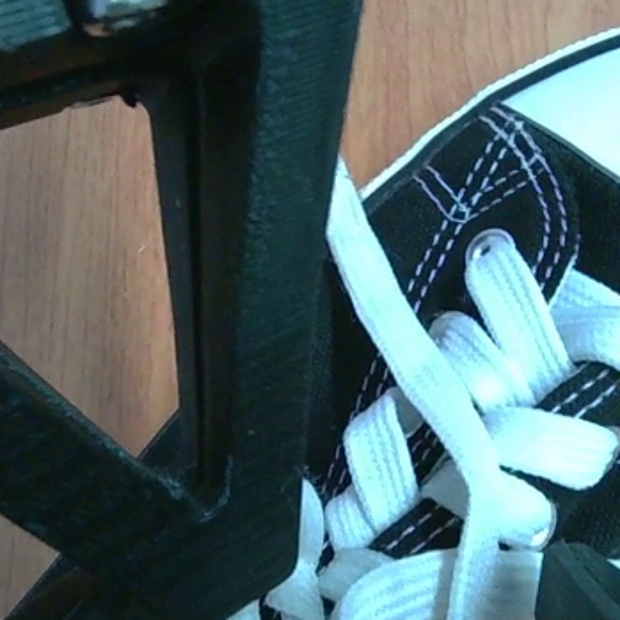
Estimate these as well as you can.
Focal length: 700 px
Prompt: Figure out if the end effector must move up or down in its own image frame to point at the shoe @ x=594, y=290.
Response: Up

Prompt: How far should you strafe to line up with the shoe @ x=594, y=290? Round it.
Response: 4cm to the right

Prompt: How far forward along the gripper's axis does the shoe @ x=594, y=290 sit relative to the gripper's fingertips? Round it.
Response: Around 4cm

